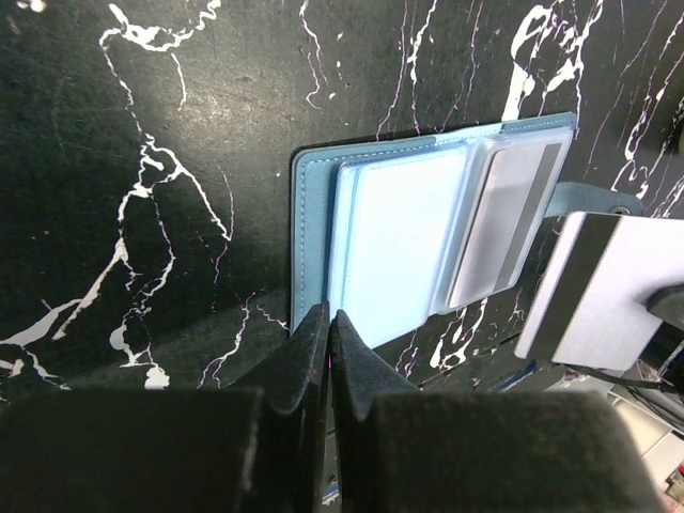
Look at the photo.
Of pixel column 659, row 189 and the card holder @ column 394, row 246, which one is farther from the camera? pixel column 659, row 189
How far is pixel column 20, row 253 from me, looking through this camera, in millimetres? about 105 millimetres
How much is the distance from the card holder @ column 394, row 246 to the held card @ column 588, row 289, in millimetres? about 84 millimetres
what is distance between pixel column 510, row 142 and pixel column 477, row 284
Measure in millimetres. about 79 millimetres
Camera-to-held card @ column 588, row 289 range, in millimetres? about 175 millimetres
